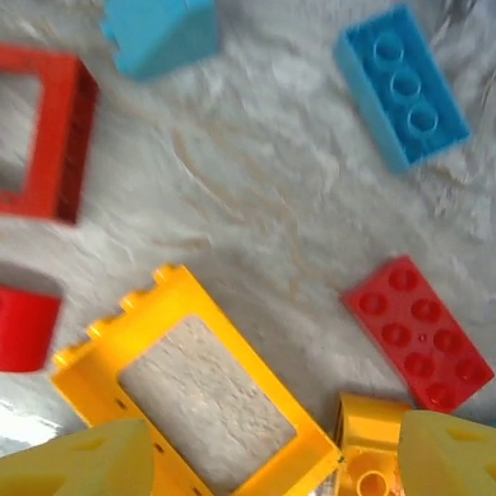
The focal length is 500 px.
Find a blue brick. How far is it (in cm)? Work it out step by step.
Pixel: (408, 107)
Edges: (365, 22), (432, 155)
Span in the image = sqrt((432 - 365)**2 + (155 - 22)**2) = 149 px
Physical span ~ 6.2 cm
Depth = focal length * physical span / span in the image = 500 * 6.2 / 149 = 20.8 cm
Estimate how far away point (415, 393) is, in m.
0.207
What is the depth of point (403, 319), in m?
0.206
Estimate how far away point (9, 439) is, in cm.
20.8
